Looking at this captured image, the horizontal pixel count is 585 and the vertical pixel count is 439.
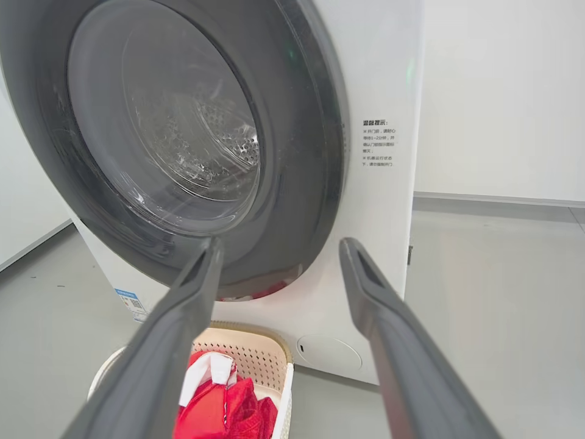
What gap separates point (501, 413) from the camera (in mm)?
467

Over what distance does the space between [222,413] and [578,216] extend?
3.563 ft

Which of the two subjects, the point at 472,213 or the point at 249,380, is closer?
the point at 249,380

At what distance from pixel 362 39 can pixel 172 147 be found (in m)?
0.292

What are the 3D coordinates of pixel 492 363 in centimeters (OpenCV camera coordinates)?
(36.2, 26.1, 54.4)

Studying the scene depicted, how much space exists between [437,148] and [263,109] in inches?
28.21

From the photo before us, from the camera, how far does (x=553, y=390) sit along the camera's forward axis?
19.27 inches

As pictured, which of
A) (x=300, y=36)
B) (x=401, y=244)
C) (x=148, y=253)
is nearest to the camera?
(x=300, y=36)

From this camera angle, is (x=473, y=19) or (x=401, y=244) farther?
(x=473, y=19)

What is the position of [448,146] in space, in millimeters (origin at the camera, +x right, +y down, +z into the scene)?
(412, -194, 844)

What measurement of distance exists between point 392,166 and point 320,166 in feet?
0.255

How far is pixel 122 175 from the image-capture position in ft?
1.505

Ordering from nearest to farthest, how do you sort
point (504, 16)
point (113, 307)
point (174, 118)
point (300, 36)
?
point (300, 36) → point (174, 118) → point (504, 16) → point (113, 307)

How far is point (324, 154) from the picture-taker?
0.268m

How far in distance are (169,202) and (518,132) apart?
2.712ft

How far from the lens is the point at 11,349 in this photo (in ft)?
2.203

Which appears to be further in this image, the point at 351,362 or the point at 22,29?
the point at 351,362

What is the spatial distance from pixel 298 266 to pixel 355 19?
23.7 cm

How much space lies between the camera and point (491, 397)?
0.491 metres

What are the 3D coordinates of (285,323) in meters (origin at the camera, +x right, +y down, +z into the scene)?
(-0.012, 0.168, 0.480)

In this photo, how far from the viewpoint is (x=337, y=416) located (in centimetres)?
48.5

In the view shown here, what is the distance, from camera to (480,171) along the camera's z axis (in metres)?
0.849

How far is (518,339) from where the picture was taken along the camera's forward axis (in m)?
0.581
